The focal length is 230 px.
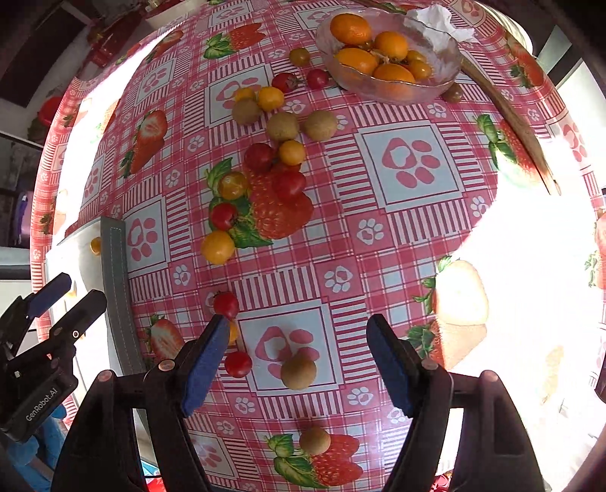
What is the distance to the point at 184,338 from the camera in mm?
182

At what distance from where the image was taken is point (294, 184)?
15.4 cm

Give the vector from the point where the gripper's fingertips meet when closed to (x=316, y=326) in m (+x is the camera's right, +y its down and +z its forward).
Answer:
(0.013, 0.013, 0.033)

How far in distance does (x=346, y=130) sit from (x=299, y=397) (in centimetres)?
21.6

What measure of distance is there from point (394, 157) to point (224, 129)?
150 mm

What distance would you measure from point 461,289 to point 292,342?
13.4 centimetres

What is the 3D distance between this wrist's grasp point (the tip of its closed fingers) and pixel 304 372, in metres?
0.043

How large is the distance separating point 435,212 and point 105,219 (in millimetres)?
296

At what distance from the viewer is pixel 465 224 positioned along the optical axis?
0.144 metres

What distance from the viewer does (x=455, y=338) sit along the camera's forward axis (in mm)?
141

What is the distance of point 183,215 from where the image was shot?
0.187 metres

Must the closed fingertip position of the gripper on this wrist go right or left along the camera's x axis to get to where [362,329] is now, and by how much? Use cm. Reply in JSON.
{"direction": "right", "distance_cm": 4.5}

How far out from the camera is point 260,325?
0.556 feet

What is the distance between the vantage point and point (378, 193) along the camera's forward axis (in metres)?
0.158

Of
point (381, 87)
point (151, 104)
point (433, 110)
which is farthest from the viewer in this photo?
point (151, 104)

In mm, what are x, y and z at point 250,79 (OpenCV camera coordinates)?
(-48, -184, 184)

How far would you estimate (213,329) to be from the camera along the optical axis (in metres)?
0.095

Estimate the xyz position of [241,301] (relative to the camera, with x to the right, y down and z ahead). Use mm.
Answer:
(-43, 33, 173)

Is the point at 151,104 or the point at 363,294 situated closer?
the point at 363,294

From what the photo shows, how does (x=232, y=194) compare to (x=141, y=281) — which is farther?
(x=141, y=281)

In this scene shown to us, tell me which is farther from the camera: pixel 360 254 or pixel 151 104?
pixel 151 104

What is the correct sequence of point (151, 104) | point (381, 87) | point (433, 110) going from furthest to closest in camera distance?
point (151, 104) > point (433, 110) > point (381, 87)

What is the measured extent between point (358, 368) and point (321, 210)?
0.119m

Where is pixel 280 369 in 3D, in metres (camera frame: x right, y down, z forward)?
(-0.013, 0.086, 0.165)

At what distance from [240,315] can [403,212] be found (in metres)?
0.144

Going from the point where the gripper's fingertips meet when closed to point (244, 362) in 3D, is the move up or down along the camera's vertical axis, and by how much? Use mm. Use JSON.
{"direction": "down", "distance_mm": 41}

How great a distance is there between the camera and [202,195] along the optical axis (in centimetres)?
18.4
